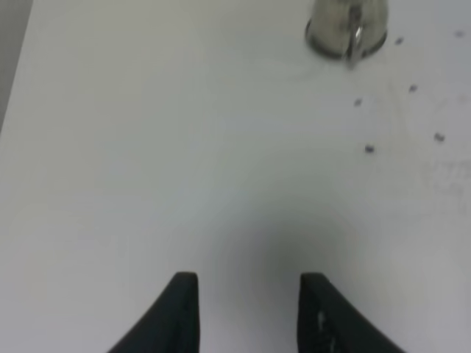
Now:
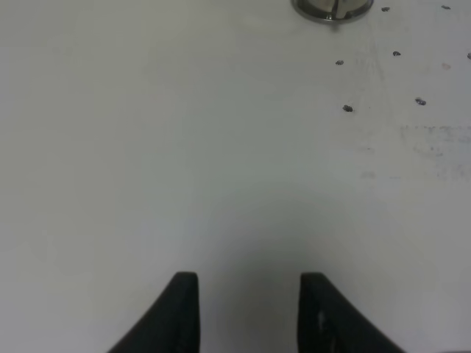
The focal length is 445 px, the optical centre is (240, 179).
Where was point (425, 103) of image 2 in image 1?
[443, 138]
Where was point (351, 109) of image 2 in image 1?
[373, 149]
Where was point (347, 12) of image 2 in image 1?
[363, 52]
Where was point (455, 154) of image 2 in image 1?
out of view
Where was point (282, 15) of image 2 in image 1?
[300, 57]
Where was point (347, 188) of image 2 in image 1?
[375, 232]
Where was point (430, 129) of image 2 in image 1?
[449, 165]
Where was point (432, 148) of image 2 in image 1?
[452, 185]
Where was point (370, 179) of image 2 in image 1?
[396, 220]
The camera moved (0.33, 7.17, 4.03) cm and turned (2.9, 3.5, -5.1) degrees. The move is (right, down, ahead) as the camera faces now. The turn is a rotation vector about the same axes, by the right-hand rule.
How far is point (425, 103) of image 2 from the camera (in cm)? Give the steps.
Same point in image 1: (443, 138)
Lens distortion: small
Corrected for the turn = (443, 138) rotated by (-2.9, -3.5, 5.1) degrees = (412, 178)
Parallax in y = 178 − 103 = 75 px
Pixels from centre = 178 − 179 = -1 px
Depth = (focal length × move down − pixels from centre × move ahead) / parallax = (445 × 7.17 − (-1) × 4.03) / 75 = (3190.65 − (-4.03)) / 75 = 3194.68 / 75 = 42.6 cm
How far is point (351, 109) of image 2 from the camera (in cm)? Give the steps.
Same point in image 1: (373, 149)
Lens distortion: small
Corrected for the turn = (373, 149) rotated by (-2.9, -3.5, 5.1) degrees = (345, 182)
Parallax in y = 182 − 109 = 73 px
Pixels from centre = 182 − 179 = 3 px
Depth = (focal length × move down − pixels from centre × move ahead) / parallax = (445 × 7.17 − 3 × 4.03) / 73 = (3190.65 − 12.09) / 73 = 3178.56 / 73 = 43.5 cm
